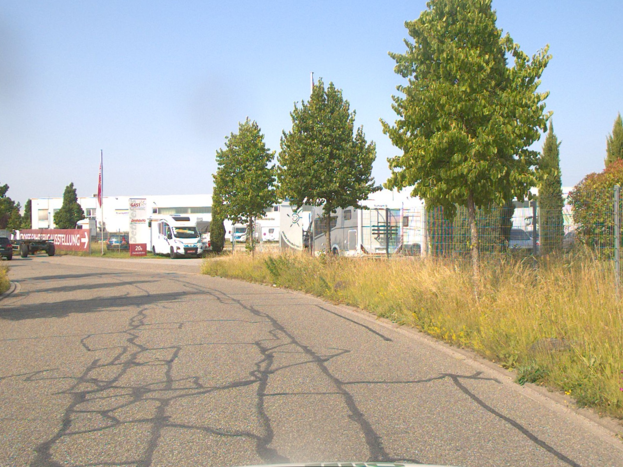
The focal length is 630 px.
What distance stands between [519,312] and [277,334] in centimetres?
339

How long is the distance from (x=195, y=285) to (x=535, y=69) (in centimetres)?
1114

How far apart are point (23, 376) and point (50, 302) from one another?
826cm

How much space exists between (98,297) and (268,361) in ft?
30.4

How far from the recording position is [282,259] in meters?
19.0

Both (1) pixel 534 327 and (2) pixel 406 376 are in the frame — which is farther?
(1) pixel 534 327

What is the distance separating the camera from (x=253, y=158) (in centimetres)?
2445

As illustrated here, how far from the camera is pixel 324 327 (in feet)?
32.2

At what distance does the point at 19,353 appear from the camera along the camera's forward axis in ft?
26.8

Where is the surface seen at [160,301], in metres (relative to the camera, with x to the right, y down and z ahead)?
(-3.32, 1.42, 13.93)

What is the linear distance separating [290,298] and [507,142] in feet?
21.2

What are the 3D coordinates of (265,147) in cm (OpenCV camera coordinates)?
(-180, -319, 2456)

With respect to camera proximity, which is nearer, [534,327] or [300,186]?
[534,327]

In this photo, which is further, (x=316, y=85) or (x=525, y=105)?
(x=316, y=85)

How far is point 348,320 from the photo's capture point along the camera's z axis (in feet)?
34.5

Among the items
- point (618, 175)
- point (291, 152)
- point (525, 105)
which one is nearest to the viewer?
point (525, 105)

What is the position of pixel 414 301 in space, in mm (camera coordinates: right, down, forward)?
(1708, 1068, 10372)

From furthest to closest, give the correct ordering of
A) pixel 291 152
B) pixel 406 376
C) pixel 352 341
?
pixel 291 152 → pixel 352 341 → pixel 406 376

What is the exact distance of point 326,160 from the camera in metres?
16.9

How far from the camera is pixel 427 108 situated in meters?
10.2

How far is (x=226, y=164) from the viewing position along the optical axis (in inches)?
967

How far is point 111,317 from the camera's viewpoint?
444 inches

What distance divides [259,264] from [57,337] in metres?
11.6
